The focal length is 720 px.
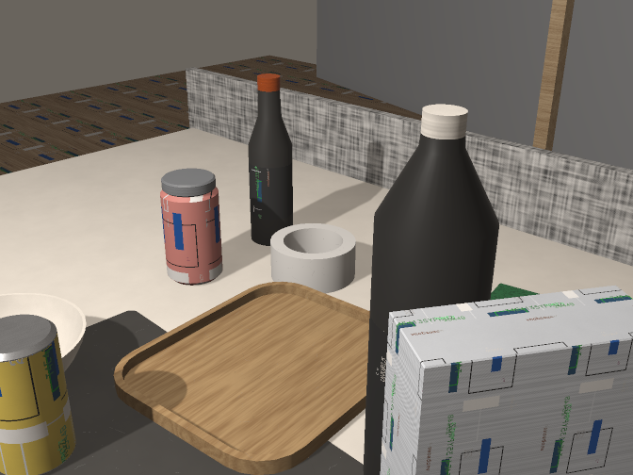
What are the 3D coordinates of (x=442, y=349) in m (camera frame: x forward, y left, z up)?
(0.389, -0.069, -0.061)

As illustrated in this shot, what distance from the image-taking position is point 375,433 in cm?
55.7

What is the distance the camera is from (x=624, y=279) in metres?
0.919

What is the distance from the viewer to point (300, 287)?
0.863 metres

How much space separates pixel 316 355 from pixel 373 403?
208mm

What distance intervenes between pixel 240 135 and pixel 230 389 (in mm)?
817

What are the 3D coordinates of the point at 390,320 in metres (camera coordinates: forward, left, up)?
(0.425, -0.044, -0.050)

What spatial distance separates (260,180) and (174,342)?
281 millimetres

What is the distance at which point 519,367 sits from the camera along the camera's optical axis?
1.275 feet

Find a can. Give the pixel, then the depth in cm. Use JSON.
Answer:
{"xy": [23, 394], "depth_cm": 56.0}

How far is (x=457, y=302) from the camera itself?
0.485 m

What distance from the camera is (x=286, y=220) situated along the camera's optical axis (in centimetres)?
99.8

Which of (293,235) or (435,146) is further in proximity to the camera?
(293,235)

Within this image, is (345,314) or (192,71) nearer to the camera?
(345,314)

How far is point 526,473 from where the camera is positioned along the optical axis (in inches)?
16.73

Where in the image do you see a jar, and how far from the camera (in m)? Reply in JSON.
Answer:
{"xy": [191, 226], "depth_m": 0.860}

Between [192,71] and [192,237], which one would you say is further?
[192,71]

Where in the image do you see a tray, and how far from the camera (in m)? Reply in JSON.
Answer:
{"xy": [255, 376], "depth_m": 0.720}

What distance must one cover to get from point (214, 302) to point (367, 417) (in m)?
0.343

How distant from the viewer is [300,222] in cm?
107.9
